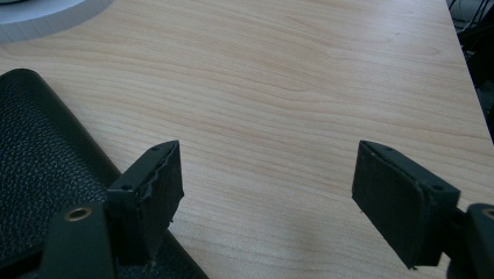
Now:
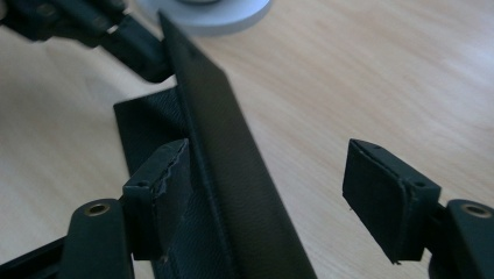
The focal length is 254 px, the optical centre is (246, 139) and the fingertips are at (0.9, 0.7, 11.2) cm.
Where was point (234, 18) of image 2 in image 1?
[60, 8]
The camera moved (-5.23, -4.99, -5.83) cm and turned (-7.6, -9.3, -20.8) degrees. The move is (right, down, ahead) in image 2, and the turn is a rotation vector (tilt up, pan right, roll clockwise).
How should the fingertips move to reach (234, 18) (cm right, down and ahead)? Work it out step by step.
Match in image 1: (60, 8)
Lens distortion: small
Corrected for the turn = (60, 8) rotated by (7.6, 9.3, 20.8) degrees = (165, -76)
Shift in y = -76 - 18 = -94 px
Pixels from centre = -76 - 139 = -215 px
Depth = (focal length × move down - pixels from centre × move ahead) / shift = (254 × (-4.99) - (-215) × (-5.83)) / (-94) = (-1267.46 - 1253.45) / (-94) = -2520.91 / (-94) = 26.8 cm
Right of the camera = (x - centre x) × depth / focal length = (234 - 246) × 26.8 / 254 = -1.3 cm
Down from the camera = (y - centre y) × depth / focal length = (18 - 139) × 26.8 / 254 = -12.8 cm
Offset = (right, down, depth) - fingertips = (-1.3, -12.8, 26.8) - (0.9, 0.7, 11.2) = (-2.2, -13.5, 15.6) cm
Between the fingers? no
